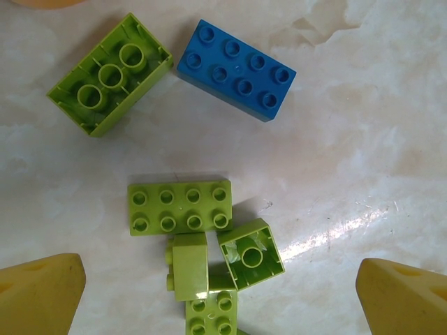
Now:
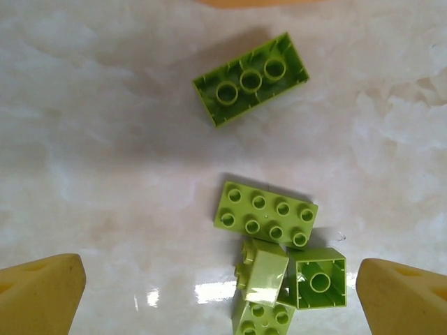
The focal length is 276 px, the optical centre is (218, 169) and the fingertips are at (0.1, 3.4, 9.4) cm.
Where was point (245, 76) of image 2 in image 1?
[106, 73]
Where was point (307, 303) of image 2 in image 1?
[246, 282]
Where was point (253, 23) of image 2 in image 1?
[103, 13]
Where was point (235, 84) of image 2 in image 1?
[94, 85]
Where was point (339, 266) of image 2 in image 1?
[266, 235]
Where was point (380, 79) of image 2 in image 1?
[255, 32]
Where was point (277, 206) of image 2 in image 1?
[186, 195]
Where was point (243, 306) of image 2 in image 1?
[185, 305]
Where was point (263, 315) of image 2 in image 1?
[205, 308]
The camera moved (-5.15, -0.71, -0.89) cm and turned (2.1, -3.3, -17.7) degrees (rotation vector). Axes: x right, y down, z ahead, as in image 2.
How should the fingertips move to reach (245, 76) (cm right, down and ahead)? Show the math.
In image 1: (106, 73)
Lens distortion: small
Without the rotation = (106, 73) rotated by (-2.1, 3.3, 17.7) degrees = (157, 60)
Disparity in x = 157 - 245 = -88 px
Pixels from centre = 157 - 218 = -61 px
Depth = (focal length · move right - pixels from centre · move ahead) / disparity = (276 · (-5.15) - (-61) · (-0.89)) / (-88) = (-1421.4 - 54.29) / (-88) = -1475.69 / (-88) = 16.8 cm
Right of the camera = (x - centre x) · depth / focal length = (245 - 218) · 16.8 / 276 = 1.6 cm
Down from the camera = (y - centre y) · depth / focal length = (76 - 169) · 16.8 / 276 = -5.7 cm
Offset = (right, down, depth) - fingertips = (1.6, -5.7, 16.8) - (0.1, 3.4, 9.4) = (1.5, -9.1, 7.4) cm
Between the fingers? no
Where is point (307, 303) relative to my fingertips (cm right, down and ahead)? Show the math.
In image 1: (246, 282)
Lens distortion: small
Without the rotation = (246, 282) rotated by (-2.1, 3.3, 17.7) degrees = (224, 300)
Disparity in x = 224 - 307 = -83 px
Pixels from centre = 224 - 218 = 6 px
Depth = (focal length · move right - pixels from centre · move ahead) / disparity = (276 · (-5.15) - 6 · (-0.89)) / (-83) = (-1421.4 - (-5.34)) / (-83) = -1416.06 / (-83) = 17.1 cm
Right of the camera = (x - centre x) · depth / focal length = (307 - 218) · 17.1 / 276 = 5.5 cm
Down from the camera = (y - centre y) · depth / focal length = (303 - 169) · 17.1 / 276 = 8.3 cm
Offset = (right, down, depth) - fingertips = (5.5, 8.3, 17.1) - (0.1, 3.4, 9.4) = (5.4, 4.9, 7.7) cm
Between the fingers? no
